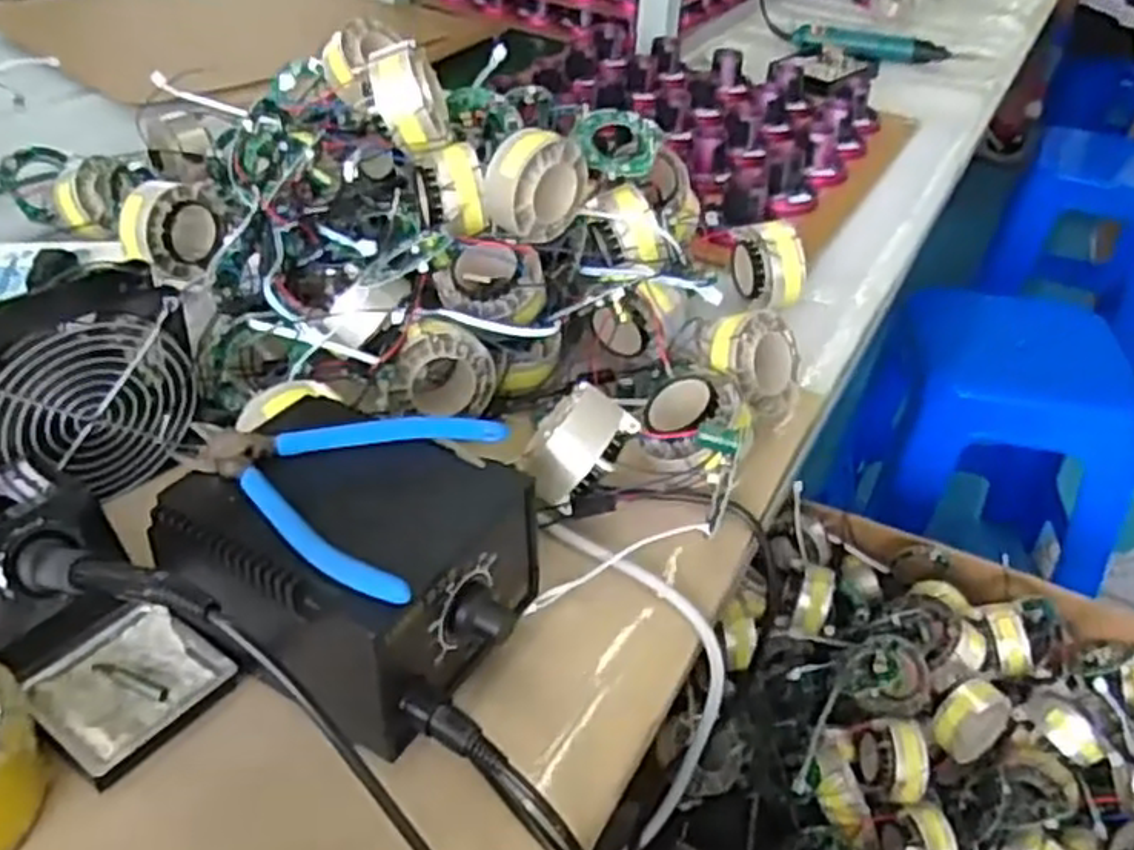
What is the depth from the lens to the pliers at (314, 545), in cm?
42.1
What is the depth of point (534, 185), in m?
0.578
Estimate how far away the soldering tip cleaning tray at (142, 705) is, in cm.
41.4
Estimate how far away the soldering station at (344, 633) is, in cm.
43.7
